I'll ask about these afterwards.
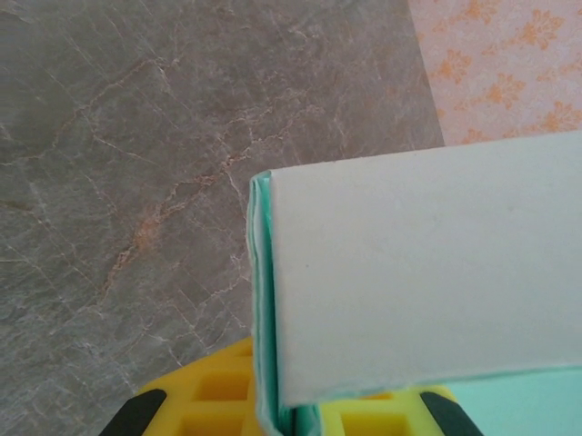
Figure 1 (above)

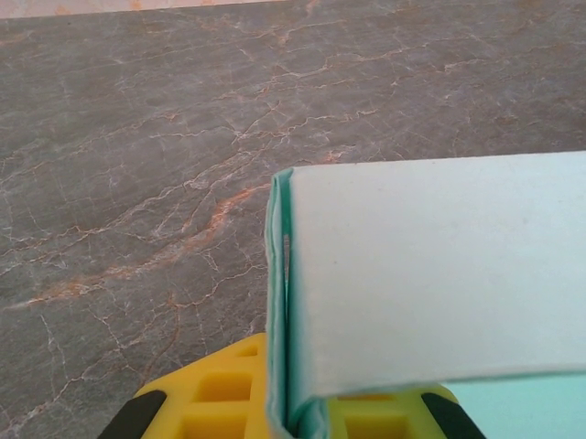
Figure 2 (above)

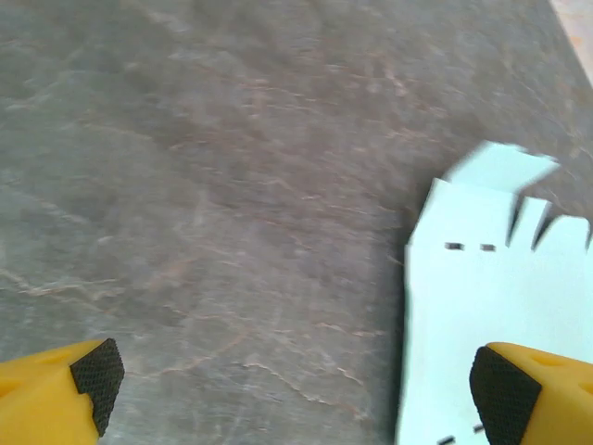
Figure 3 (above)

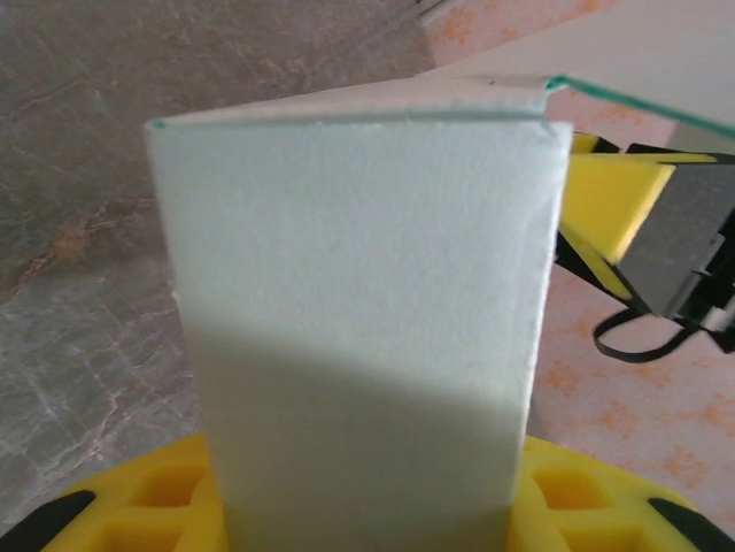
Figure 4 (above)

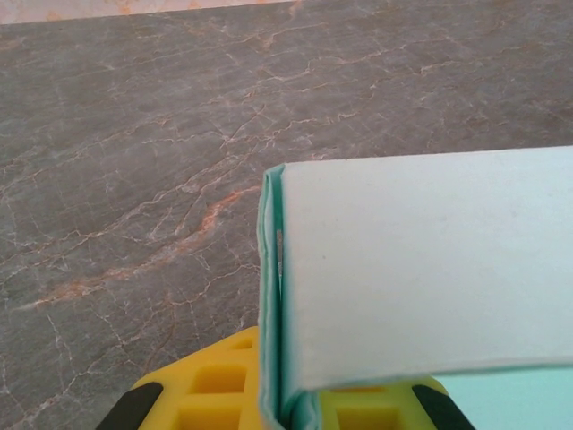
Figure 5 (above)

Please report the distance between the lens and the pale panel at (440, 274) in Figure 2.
~5.2 cm.
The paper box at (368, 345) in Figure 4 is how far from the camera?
~5.3 cm.
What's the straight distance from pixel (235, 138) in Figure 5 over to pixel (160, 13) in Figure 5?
~21.7 cm.
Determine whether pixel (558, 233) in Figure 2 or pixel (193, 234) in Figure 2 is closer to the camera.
Pixel (558, 233) in Figure 2.
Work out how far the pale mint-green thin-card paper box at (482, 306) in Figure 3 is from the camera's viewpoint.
~29.6 cm.
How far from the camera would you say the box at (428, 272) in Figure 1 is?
~5.9 cm.
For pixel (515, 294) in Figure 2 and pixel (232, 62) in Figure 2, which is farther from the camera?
Pixel (232, 62) in Figure 2.
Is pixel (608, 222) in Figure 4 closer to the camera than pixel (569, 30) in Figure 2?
Yes.
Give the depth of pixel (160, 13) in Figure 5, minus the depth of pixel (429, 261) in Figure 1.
29.7 cm.
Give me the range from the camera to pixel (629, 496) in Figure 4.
~6.2 cm.
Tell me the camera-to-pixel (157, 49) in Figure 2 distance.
~30.1 cm.
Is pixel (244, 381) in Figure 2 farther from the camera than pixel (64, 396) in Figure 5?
No.
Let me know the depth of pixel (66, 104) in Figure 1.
~14.3 cm.
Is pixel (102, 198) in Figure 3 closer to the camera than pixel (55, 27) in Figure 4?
Yes.
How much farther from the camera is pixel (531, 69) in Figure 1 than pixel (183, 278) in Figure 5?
37.3 cm.
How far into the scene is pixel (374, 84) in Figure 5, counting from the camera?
~27.5 cm.
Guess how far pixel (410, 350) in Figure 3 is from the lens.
~25.2 cm.
